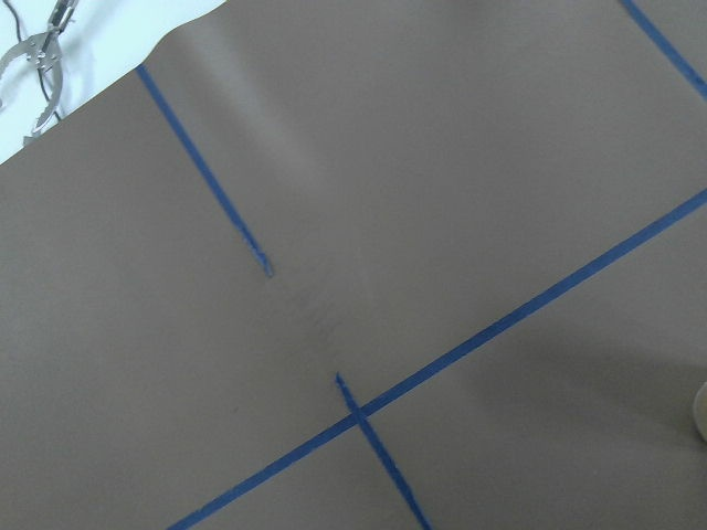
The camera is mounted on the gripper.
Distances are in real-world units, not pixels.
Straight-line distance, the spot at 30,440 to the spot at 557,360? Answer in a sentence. The spot at 30,440 and the spot at 557,360 are 48.3 centimetres apart.
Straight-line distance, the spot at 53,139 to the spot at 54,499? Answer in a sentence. The spot at 53,139 and the spot at 54,499 are 34.4 centimetres apart.
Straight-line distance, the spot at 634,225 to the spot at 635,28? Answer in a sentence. The spot at 634,225 and the spot at 635,28 are 17.7 centimetres apart.
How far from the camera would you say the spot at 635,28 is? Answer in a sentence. The spot at 635,28 sits 45.6 centimetres from the camera.
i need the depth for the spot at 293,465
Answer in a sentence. Along the camera's viewing axis, the spot at 293,465 is 45.5 centimetres out.
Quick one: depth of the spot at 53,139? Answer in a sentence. The depth of the spot at 53,139 is 51.3 centimetres.
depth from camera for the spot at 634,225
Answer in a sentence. The distance from the camera to the spot at 634,225 comes out to 44.1 centimetres.
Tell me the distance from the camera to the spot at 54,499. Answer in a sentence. In this image, the depth of the spot at 54,499 is roughly 47.7 centimetres.
